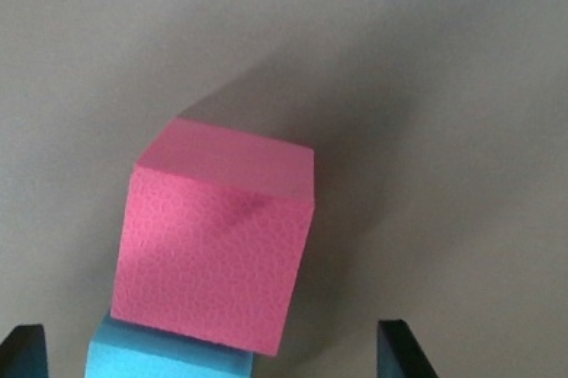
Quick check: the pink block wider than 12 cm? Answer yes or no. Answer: No
